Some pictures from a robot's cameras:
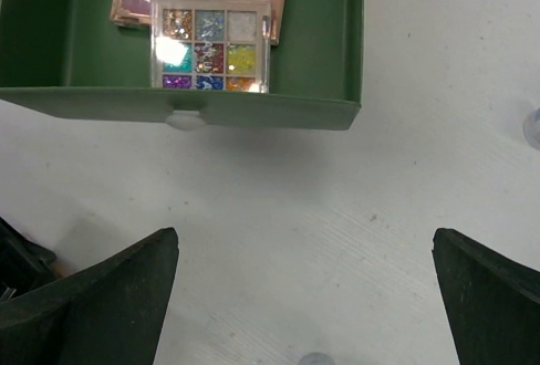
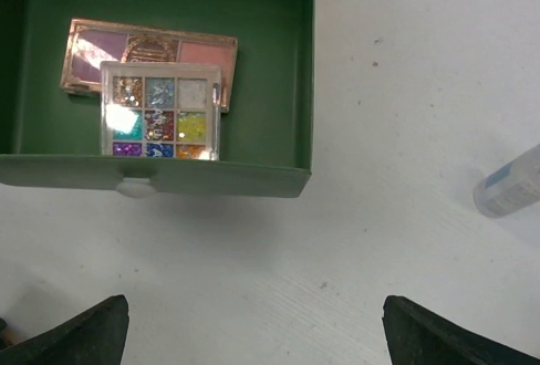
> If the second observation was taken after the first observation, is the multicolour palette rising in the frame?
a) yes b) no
b
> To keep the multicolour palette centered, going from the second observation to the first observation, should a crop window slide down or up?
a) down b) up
b
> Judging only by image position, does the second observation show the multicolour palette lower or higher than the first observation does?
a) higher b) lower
b
